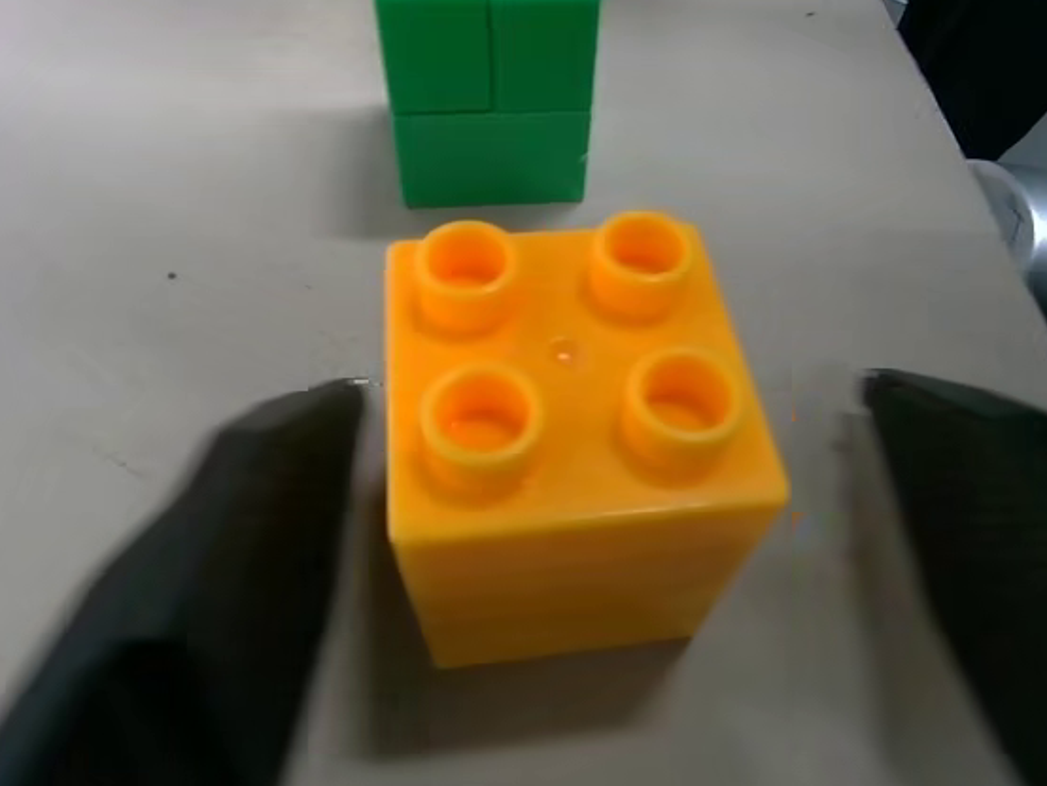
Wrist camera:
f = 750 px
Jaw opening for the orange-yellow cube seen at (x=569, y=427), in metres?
0.034 m
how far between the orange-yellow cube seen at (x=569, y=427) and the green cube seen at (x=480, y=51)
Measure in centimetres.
6.2 cm
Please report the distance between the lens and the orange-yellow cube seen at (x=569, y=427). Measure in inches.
2.6 in
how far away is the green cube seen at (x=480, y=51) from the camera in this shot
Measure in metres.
0.104 m
